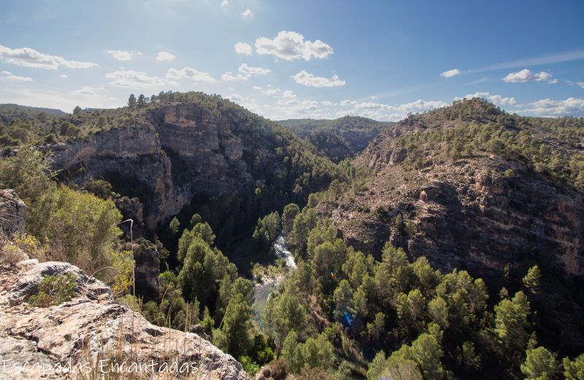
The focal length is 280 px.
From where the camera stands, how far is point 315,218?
73.5 m

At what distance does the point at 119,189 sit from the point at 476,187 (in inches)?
2888

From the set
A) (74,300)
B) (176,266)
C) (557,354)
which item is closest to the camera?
(74,300)

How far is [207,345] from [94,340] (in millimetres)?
1624

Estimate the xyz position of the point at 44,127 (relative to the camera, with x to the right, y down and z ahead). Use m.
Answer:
(-57.83, -14.56, 64.94)

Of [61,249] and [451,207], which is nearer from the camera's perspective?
[61,249]

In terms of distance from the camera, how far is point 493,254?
46.8 metres

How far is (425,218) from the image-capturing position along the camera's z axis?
174ft

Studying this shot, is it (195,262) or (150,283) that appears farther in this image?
(195,262)

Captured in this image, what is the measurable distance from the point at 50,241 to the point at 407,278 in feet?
150

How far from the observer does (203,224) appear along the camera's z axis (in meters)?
63.8

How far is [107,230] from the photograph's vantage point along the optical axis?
54.9 feet

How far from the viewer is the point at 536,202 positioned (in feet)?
156

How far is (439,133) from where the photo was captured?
79.8m

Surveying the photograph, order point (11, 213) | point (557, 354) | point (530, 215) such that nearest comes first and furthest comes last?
point (11, 213), point (557, 354), point (530, 215)

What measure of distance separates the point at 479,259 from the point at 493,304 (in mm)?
7488

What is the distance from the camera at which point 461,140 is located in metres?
64.1

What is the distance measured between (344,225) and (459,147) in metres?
30.3

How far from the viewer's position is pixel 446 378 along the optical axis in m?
33.4

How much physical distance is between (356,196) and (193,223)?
42.7 m

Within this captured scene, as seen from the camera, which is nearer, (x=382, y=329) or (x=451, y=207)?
(x=382, y=329)

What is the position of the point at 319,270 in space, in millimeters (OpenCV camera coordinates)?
(5364, 15807, 54531)

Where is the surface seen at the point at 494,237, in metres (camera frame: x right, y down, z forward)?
(34.56, 8.16, 47.47)
